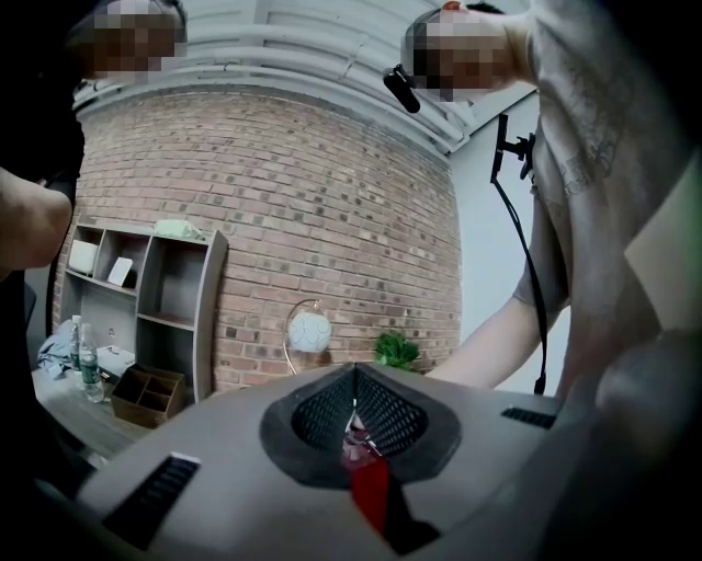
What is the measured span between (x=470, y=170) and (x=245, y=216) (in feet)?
5.641

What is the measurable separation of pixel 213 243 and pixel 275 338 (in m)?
0.421

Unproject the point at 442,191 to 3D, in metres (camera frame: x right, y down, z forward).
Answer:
(0.749, -0.732, 1.145)

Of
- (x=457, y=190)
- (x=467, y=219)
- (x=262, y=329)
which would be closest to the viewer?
(x=262, y=329)

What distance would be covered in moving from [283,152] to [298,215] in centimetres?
39.2

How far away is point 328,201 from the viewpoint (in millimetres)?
766

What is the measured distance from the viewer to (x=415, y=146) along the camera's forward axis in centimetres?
111.6

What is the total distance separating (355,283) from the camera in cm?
77.0

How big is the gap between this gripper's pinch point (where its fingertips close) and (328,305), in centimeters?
61.3

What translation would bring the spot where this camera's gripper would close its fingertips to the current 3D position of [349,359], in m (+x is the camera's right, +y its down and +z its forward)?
(-0.013, 0.312, 0.606)

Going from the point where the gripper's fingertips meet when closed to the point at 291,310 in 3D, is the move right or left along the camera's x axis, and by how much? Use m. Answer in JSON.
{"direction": "left", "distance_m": 0.252}

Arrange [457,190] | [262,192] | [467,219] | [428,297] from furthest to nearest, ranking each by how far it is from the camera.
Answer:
[457,190], [467,219], [428,297], [262,192]

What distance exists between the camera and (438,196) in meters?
1.107

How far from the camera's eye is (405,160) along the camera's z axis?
1029 millimetres

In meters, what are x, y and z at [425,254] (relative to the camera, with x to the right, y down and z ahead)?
(0.462, -0.162, 0.964)

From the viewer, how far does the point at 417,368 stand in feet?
2.800

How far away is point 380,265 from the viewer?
830mm

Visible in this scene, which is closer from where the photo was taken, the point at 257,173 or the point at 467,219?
the point at 257,173

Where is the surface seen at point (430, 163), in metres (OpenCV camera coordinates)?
(0.682, -1.001, 1.152)

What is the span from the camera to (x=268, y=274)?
63.2 centimetres

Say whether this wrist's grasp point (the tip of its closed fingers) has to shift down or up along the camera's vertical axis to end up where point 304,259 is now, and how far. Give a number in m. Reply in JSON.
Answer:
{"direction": "up", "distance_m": 0.147}

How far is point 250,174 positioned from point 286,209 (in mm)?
266

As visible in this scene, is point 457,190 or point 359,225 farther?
point 457,190

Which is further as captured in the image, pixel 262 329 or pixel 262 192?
pixel 262 192

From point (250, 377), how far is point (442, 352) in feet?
3.543

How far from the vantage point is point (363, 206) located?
83.7cm

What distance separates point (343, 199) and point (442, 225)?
756 millimetres
